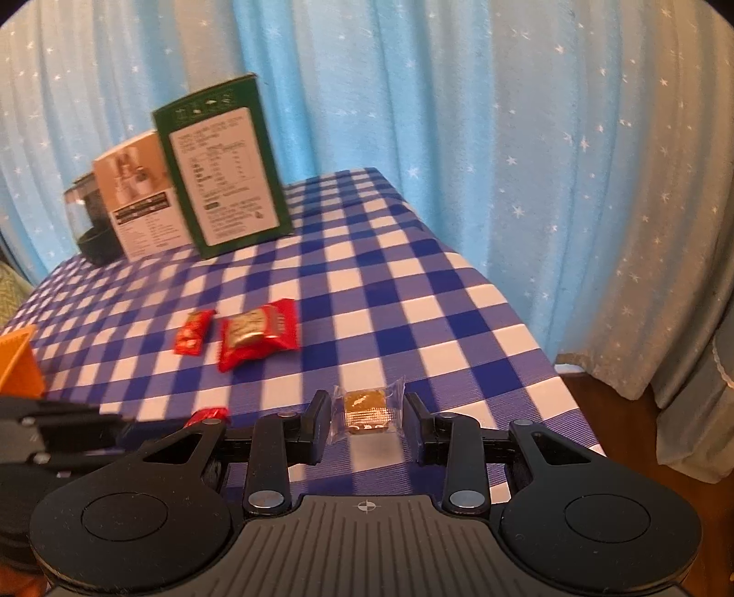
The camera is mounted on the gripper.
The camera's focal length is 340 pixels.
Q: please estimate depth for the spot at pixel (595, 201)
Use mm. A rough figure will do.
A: 613 millimeters from the camera.
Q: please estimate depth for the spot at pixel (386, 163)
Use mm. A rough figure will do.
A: 624 millimeters from the camera.
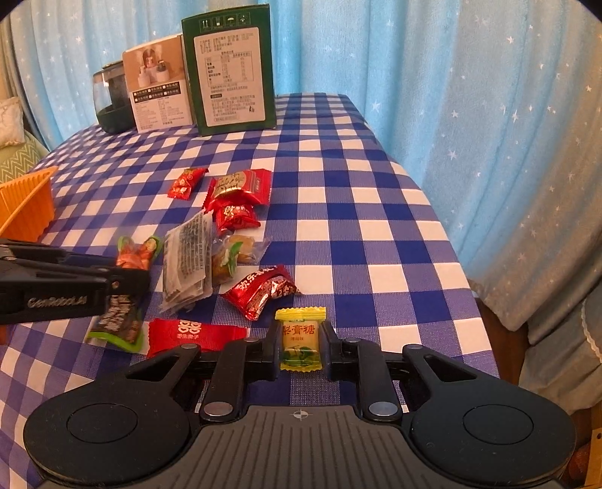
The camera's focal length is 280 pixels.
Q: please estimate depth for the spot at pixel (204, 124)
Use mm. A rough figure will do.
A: 386 millimeters from the camera.
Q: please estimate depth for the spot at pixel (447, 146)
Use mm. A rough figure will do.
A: 614 millimeters from the camera.
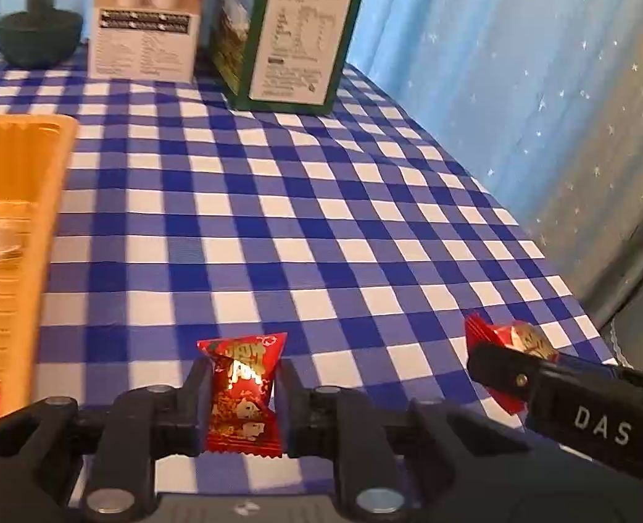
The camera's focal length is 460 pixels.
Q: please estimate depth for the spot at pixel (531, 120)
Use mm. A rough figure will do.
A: 893 millimeters from the camera.
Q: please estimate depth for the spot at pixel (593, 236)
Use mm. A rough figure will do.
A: 1095 millimeters from the camera.
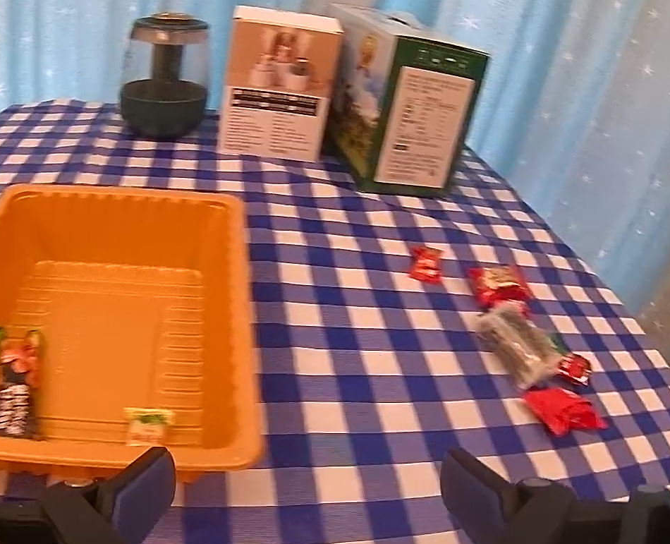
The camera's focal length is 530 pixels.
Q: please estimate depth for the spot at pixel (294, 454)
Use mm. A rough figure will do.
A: 325 millimeters from the camera.
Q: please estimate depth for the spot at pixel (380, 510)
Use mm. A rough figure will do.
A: 302 millimeters from the camera.
